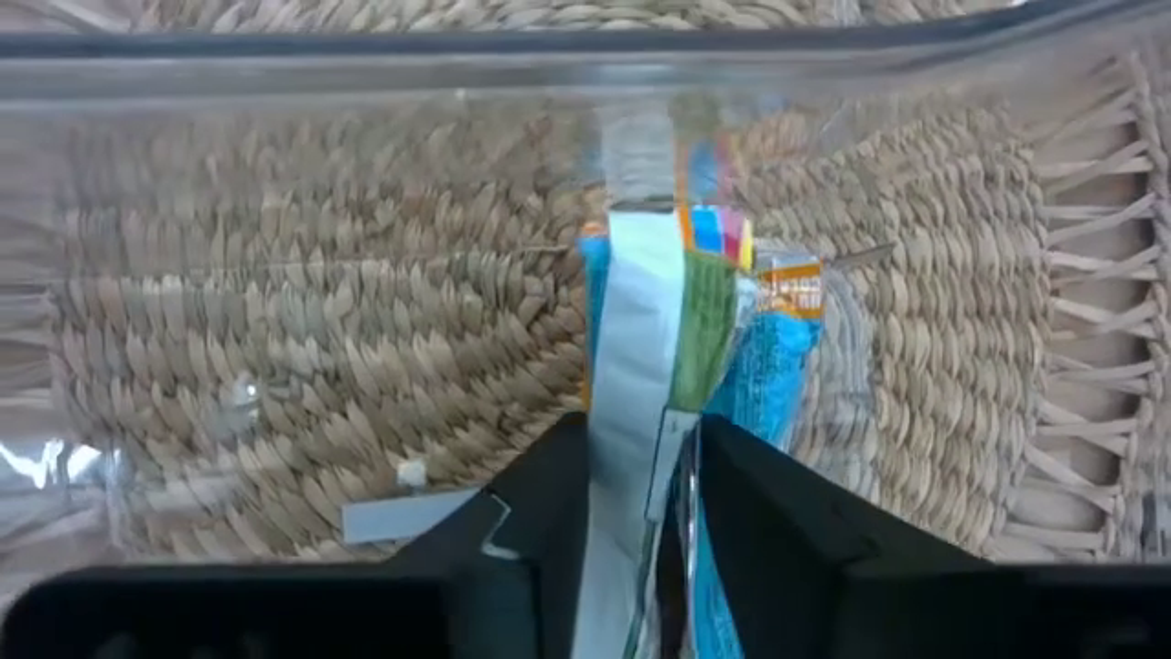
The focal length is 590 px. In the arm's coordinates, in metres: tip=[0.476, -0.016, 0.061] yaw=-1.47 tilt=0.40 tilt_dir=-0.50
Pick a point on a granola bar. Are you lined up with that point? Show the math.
Granola bar: at (644, 313)
Going straight down, the gripper lands at: (645, 438)
Error right in the picture ≈ -0.003 m
Error up in the picture ≈ 0.023 m
Picture right, in the arm's axes = (cos(yaw), sin(yaw)) = (cos(-1.47), sin(-1.47)) = (0.101, -0.995)
Picture up, in the arm's axes = (-sin(yaw), cos(yaw)) = (0.995, 0.101)
Move = error right · picture right + error up · picture up = -0.003 · (0.101, -0.995) + 0.023 · (0.995, 0.101) = (0.023, 0.005) m
New position = tip + move = (0.476, -0.016) + (0.023, 0.005) = (0.499, -0.011) m
Distance to move = √(0.023² + 0.005²) = 0.024 m
Lined up (within 0.02 m)? 0.024 ≥ 0.02, so no
